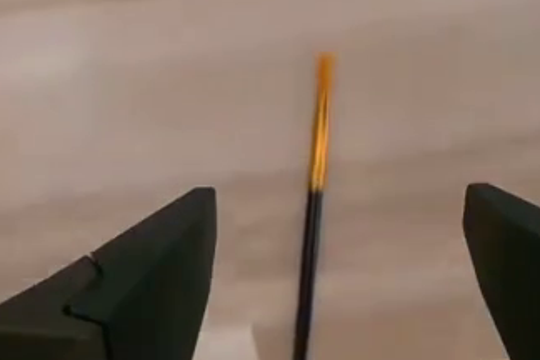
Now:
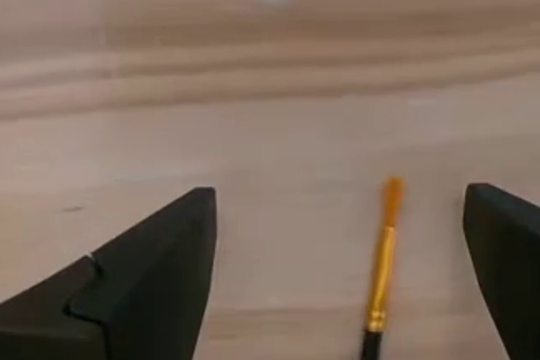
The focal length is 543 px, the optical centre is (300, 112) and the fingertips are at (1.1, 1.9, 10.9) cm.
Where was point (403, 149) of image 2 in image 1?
[330, 29]
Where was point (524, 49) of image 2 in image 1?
out of view
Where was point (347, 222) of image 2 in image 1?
[289, 94]
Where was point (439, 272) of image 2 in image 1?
[366, 135]
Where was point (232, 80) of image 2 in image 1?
out of view
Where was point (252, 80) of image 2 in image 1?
out of view
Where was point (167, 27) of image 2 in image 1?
out of view
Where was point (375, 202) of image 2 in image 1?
[311, 75]
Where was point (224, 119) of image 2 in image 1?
[186, 8]
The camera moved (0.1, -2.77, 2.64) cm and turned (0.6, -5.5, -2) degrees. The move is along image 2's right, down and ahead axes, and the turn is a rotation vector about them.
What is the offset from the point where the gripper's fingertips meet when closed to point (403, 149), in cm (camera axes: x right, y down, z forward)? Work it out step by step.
Same point in image 1: (330, 29)
Lens distortion: small
Corrected for the turn = (330, 29) rotated by (-0.6, 5.5, 2) degrees = (385, 36)
Parallax in y = 36 − 149 = -113 px
Pixels from centre = 36 − 112 = -76 px
Depth = (focal length × move down − pixels from centre × move ahead) ÷ parallax = (543 × (-2.77) − (-76) × 2.64) ÷ (-113) = (-1504.11 − (-200.64)) ÷ (-113) = -1303.47 ÷ (-113) = 11.5 cm
Right of the camera = (x − centre x) × depth ÷ focal length = (403 − 300) × 11.5 ÷ 543 = 2.2 cm
Down from the camera = (y − centre y) × depth ÷ focal length = (149 − 112) × 11.5 ÷ 543 = 0.8 cm
Offset = (right, down, depth) − fingertips = (2.2, 0.8, 11.5) − (1.1, 1.9, 10.9) = (1.1, -1.1, 0.6) cm
Between the fingers? maybe
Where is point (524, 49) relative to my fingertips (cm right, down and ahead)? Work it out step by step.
Same point in image 1: out of view, so can't triangulate
Estimated depth ≈ 10.6 cm
Right of the camera = (x − centre x) × depth ÷ focal length = (524 − 300) × 10.6 ÷ 543 = 4.4 cm
Down from the camera = (y − centre y) × depth ÷ focal length = (49 − 112) × 10.6 ÷ 543 = -1.2 cm
Offset = (right, down, depth) − fingertips = (4.4, -1.2, 10.6) − (1.1, 1.9, 10.9) = (3.3, -3.1, -0.3) cm
Between the fingers? no
